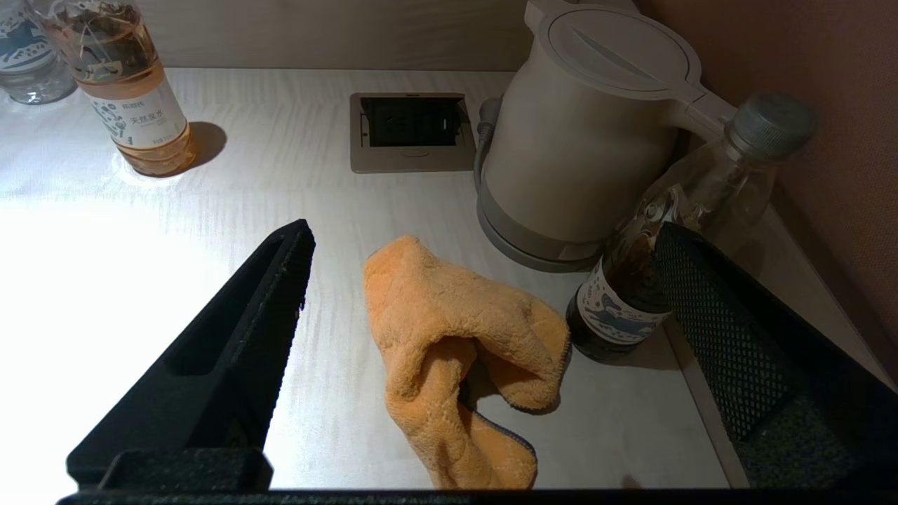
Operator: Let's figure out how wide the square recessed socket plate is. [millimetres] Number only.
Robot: 88
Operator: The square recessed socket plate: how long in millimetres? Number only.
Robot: 137
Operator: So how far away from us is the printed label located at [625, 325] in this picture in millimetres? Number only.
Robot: 320
